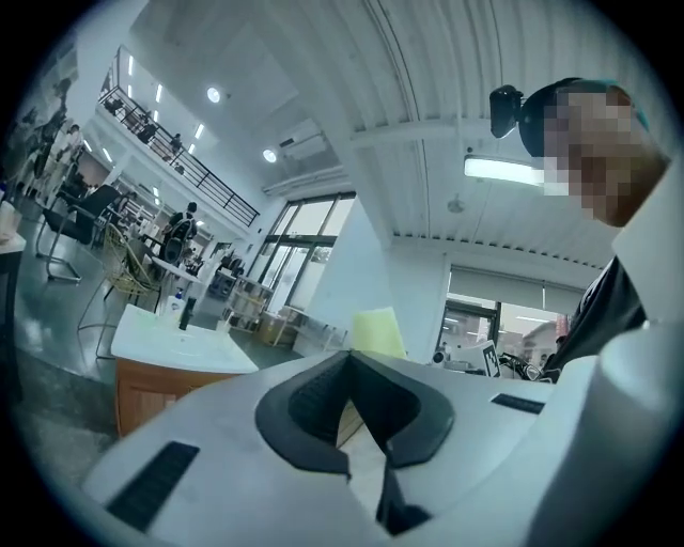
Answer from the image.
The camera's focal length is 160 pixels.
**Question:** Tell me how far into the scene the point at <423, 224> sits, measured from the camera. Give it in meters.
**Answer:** 2.345 m

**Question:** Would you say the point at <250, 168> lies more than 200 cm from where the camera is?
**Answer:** yes

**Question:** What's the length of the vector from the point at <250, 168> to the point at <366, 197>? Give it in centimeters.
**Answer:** 561.6 cm

